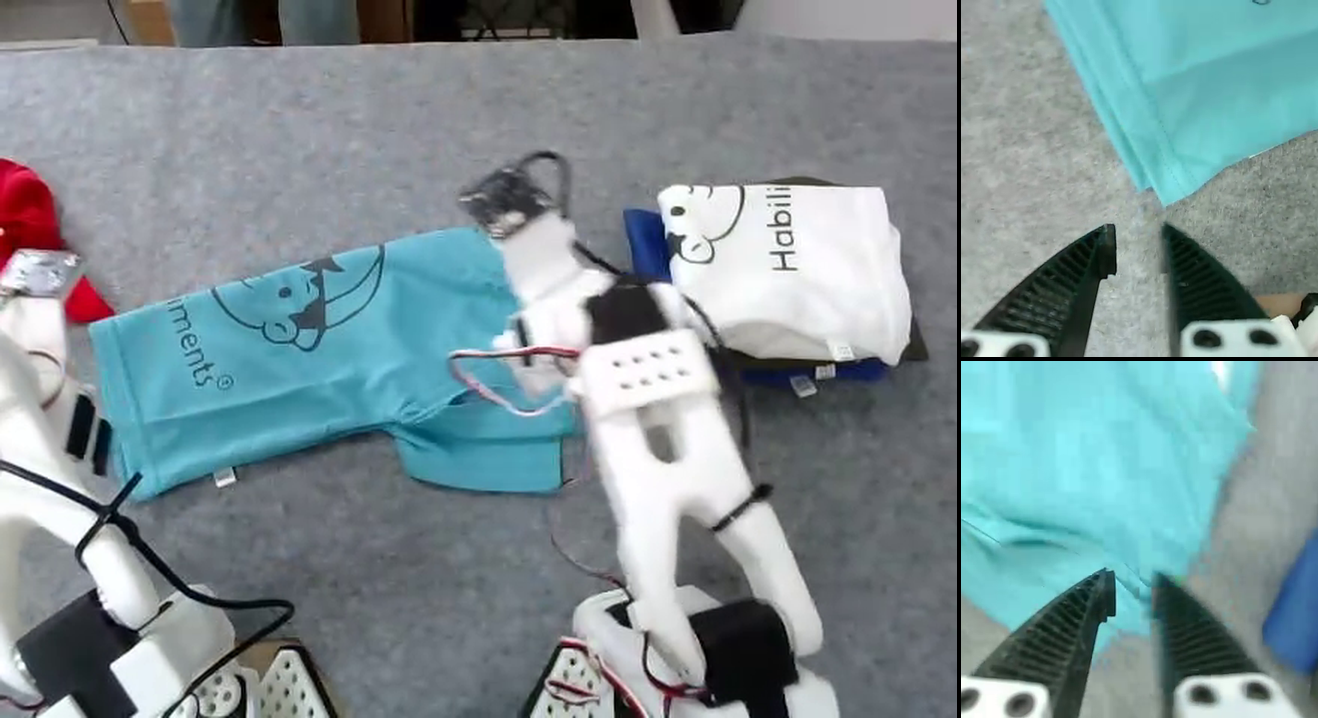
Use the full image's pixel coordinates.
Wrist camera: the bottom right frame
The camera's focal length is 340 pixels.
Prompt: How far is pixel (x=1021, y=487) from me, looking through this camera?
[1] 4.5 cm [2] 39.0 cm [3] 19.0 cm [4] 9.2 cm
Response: 3

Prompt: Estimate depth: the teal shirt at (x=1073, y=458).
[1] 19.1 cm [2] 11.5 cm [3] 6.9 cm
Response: 1

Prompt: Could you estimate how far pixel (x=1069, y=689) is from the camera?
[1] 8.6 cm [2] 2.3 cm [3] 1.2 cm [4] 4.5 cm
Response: 1

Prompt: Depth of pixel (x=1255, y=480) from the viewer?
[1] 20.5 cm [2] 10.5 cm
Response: 1

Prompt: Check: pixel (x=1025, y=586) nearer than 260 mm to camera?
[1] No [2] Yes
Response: 2

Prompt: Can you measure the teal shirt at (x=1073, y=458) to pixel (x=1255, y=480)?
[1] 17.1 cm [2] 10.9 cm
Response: 2

